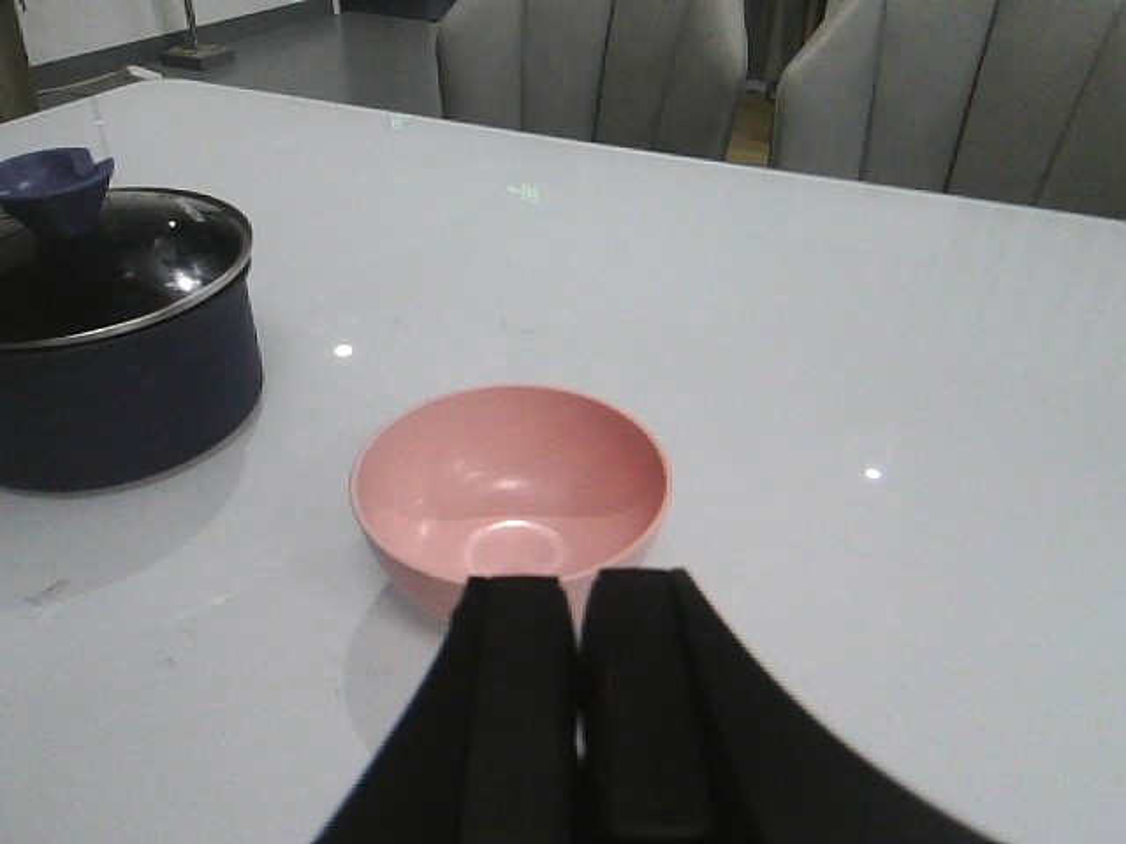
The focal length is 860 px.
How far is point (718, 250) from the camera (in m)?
0.692
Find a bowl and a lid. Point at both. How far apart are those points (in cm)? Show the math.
Bowl: at (511, 479), depth ≈ 41.7 cm
Lid: at (162, 250), depth ≈ 45.4 cm
Offset in the image plane ≈ 21.7 cm
Depth offset = 45.4 − 41.7 = 3.7 cm
Total distance = √(offset in the image plane² + depth offset²) = √(21.7² + 3.7²) = 22.0 cm
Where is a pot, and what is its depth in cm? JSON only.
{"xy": [131, 361], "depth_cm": 40.8}
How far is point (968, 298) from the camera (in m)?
0.632
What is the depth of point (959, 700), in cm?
34.8
